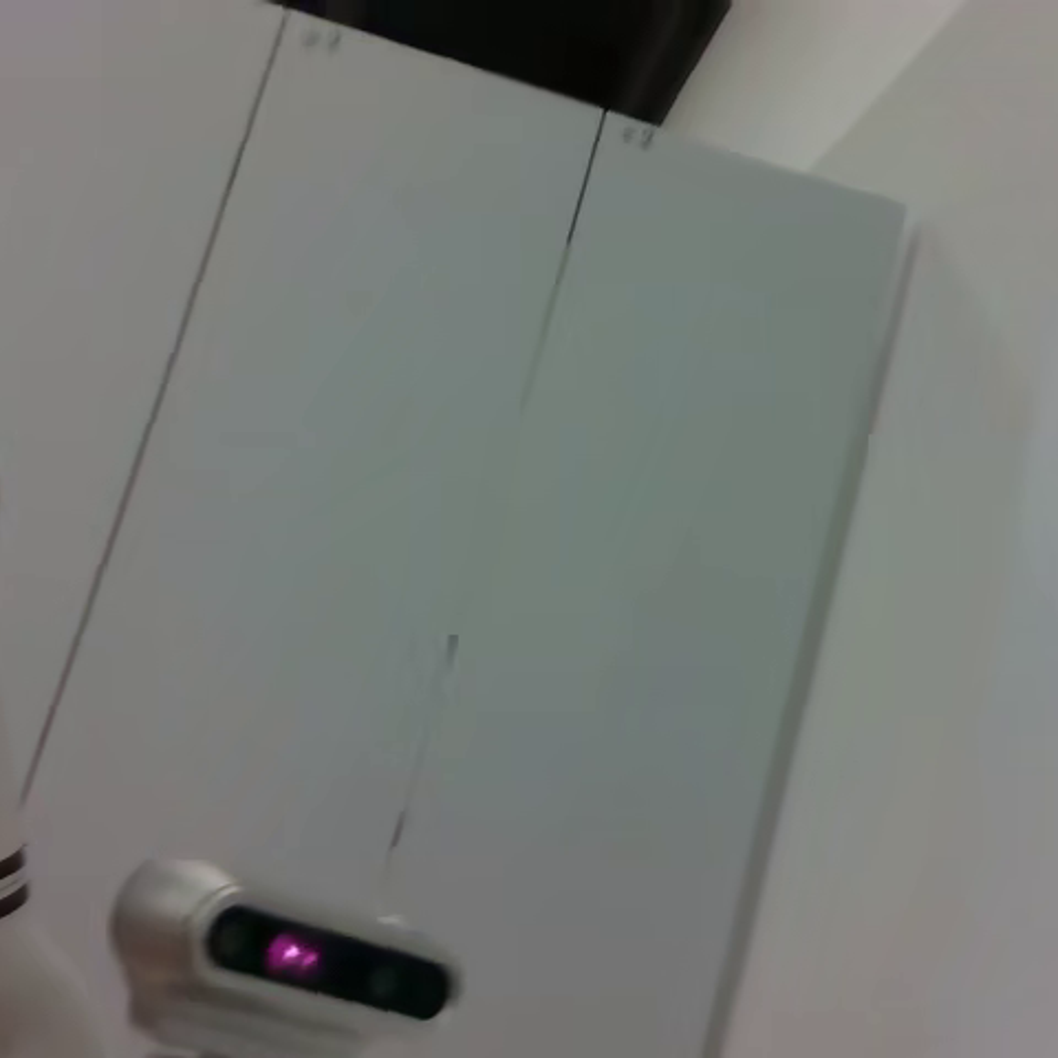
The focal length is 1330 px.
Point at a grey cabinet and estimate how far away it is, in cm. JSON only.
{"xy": [556, 552], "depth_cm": 138.2}
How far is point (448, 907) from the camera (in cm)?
133.7
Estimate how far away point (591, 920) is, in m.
1.35
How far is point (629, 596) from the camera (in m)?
1.38
